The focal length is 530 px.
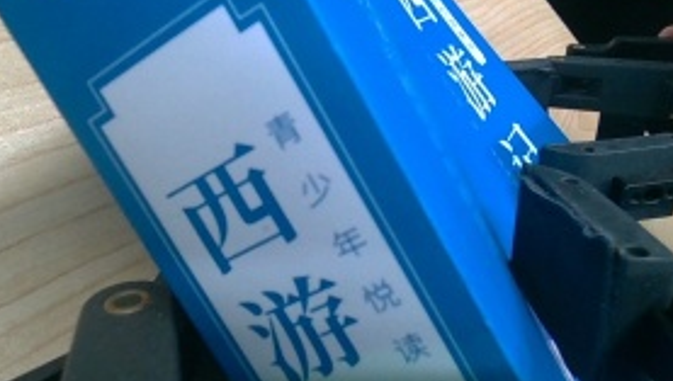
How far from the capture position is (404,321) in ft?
0.203

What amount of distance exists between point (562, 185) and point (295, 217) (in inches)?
1.92

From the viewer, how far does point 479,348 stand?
6.2cm

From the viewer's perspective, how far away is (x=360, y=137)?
5.6 centimetres

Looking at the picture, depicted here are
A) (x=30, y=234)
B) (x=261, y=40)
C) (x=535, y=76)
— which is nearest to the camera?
(x=261, y=40)

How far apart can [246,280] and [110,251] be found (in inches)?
2.79

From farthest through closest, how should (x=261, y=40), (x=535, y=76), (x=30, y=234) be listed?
(x=535, y=76), (x=30, y=234), (x=261, y=40)

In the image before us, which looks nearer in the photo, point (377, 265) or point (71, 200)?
point (377, 265)

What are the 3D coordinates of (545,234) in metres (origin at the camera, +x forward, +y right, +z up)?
(0.083, 0.033, -0.007)

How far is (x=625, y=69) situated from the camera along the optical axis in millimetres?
193

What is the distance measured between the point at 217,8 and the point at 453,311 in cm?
4.2

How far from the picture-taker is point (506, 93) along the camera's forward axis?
17.9 centimetres

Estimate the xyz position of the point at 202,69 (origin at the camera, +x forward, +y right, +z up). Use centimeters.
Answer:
(5.6, -1.4, 1.3)

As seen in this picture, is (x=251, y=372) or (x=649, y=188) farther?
(x=649, y=188)

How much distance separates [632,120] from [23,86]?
20.4 cm

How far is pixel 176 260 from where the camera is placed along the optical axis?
2.57 inches

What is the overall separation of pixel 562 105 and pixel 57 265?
0.183 m

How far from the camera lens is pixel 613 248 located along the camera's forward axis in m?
0.069

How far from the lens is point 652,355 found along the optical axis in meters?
0.069

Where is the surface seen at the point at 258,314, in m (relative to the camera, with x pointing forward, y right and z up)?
(0.065, -0.010, -0.015)

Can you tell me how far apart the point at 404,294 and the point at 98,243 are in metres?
0.087

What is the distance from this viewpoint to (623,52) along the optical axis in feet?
0.685
